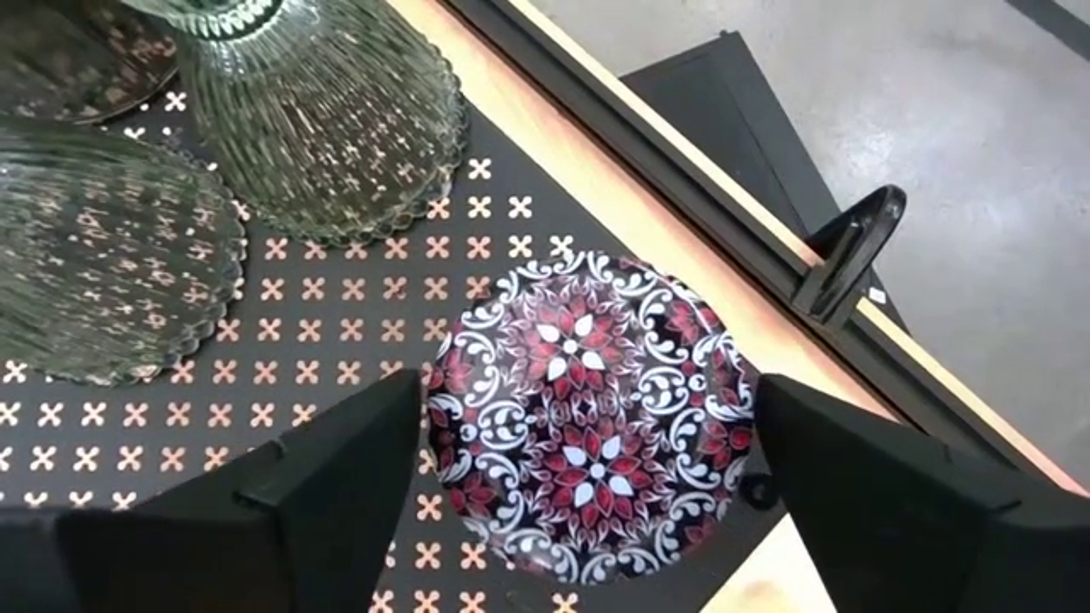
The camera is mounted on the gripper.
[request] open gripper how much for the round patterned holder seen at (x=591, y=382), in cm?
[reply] 6.0 centimeters.
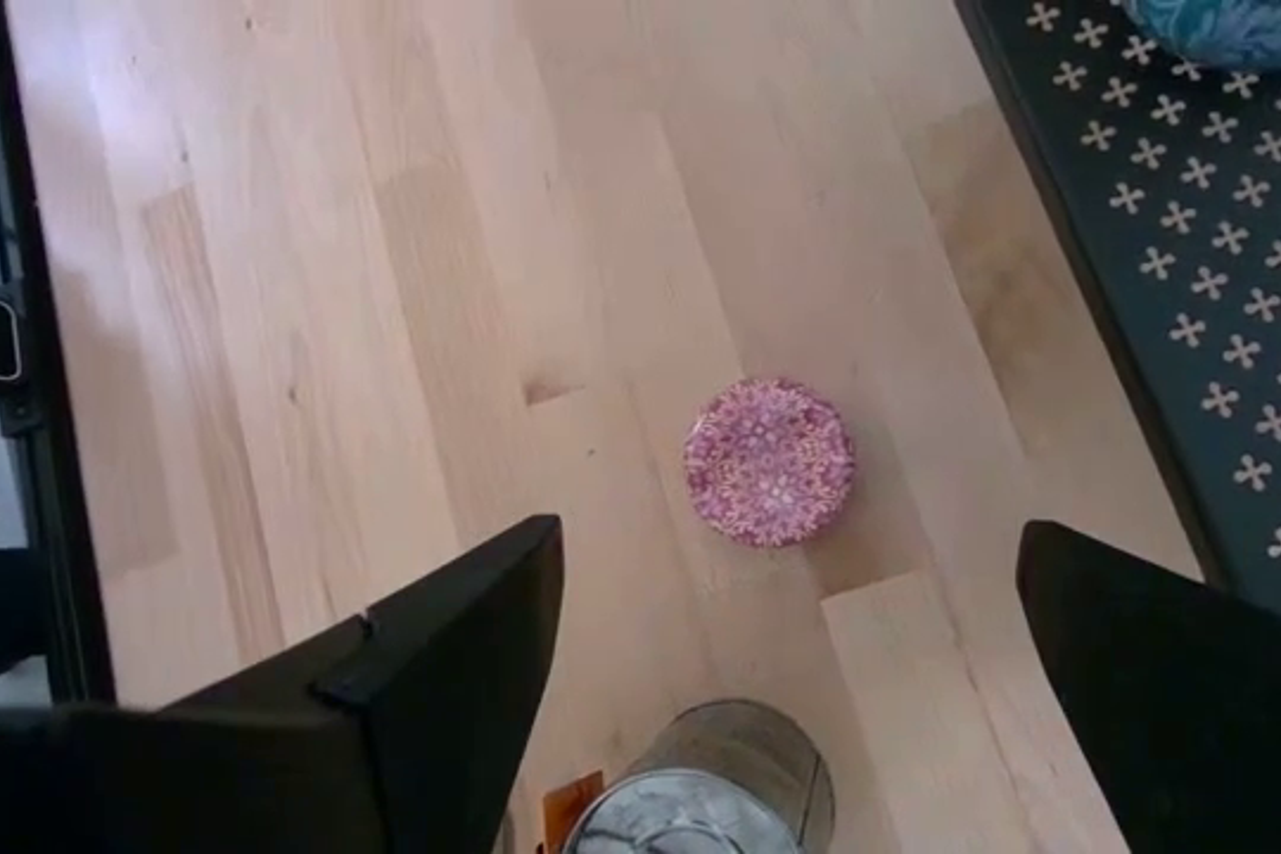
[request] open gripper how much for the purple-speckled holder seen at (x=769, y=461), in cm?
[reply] 5.9 centimeters.
